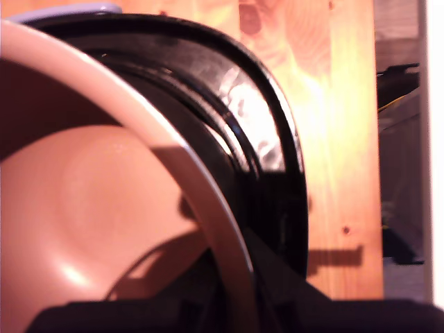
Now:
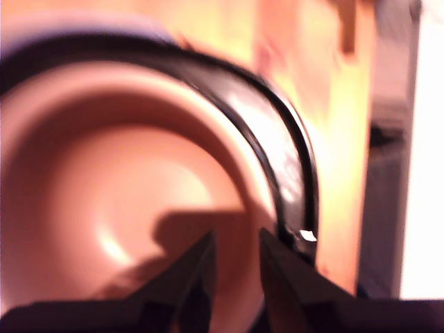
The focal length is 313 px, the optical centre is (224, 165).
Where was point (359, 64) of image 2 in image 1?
[359, 6]
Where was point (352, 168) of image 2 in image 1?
[364, 121]
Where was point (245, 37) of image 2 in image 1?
[231, 1]
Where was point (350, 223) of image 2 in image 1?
[369, 178]
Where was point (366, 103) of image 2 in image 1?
[372, 48]
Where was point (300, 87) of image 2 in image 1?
[297, 44]
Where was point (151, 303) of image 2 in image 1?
on the gripper
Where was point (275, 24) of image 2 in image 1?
out of view
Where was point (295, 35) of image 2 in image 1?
out of view
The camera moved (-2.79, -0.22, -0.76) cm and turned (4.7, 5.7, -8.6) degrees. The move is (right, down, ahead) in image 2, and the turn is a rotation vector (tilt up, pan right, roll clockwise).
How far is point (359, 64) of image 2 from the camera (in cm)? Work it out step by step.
Match in image 1: (359, 6)
Lens distortion: small
With the camera's turn undone = (359, 6) rotated by (-4.7, -5.7, 8.6) degrees = (338, 60)
Parallax in x = 338 - 359 = -21 px
Pixels from centre = 338 - 224 = 114 px
Depth = (focal length * move right - pixels from centre * move ahead) / parallax = (313 * (-2.79) - 114 * (-0.76)) / (-21) = (-873.27 - (-86.64)) / (-21) = -786.63 / (-21) = 37.5 cm
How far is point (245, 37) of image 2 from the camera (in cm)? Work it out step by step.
Match in image 1: (231, 1)
Lens distortion: small
With the camera's turn undone = (231, 1) rotated by (-4.7, -5.7, 8.6) degrees = (222, 33)
Parallax in x = 222 - 245 = -23 px
Pixels from centre = 222 - 224 = -2 px
Depth = (focal length * move right - pixels from centre * move ahead) / parallax = (313 * (-2.79) - (-2) * (-0.76)) / (-23) = (-873.27 - 1.52) / (-23) = -874.79 / (-23) = 38.0 cm
